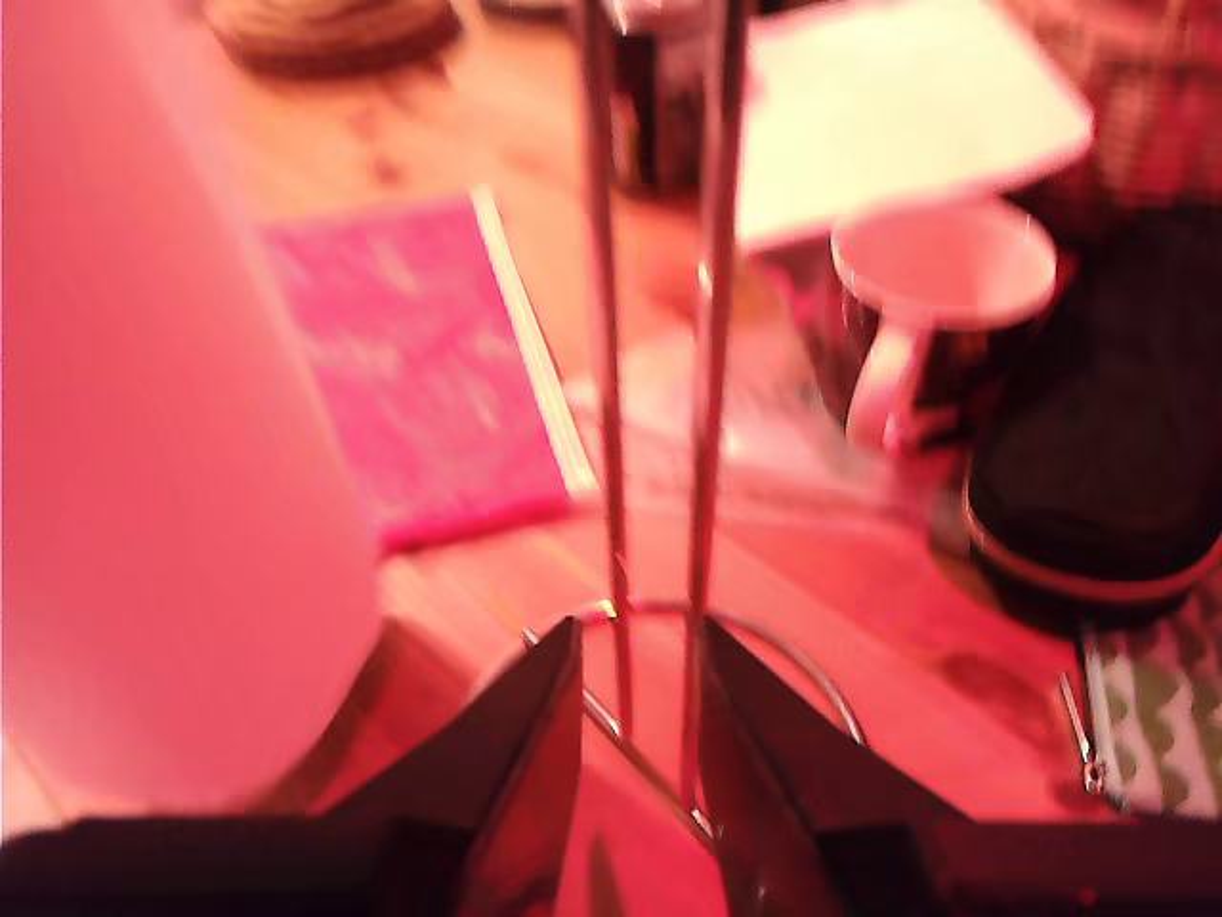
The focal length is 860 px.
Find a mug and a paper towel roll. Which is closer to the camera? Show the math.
Mug: at (898, 277), depth ≈ 35.5 cm
Paper towel roll: at (193, 619), depth ≈ 21.1 cm
Depths: 21.1 < 35.5
Answer: paper towel roll
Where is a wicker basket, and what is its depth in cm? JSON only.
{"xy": [1142, 58], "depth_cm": 37.5}
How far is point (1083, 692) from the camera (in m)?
0.29
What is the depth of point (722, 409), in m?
0.37
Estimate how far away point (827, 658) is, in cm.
29.8
